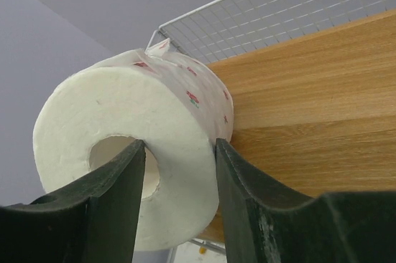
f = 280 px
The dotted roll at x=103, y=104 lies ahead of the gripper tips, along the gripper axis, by 13 mm.
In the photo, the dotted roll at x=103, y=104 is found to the left of the gripper.
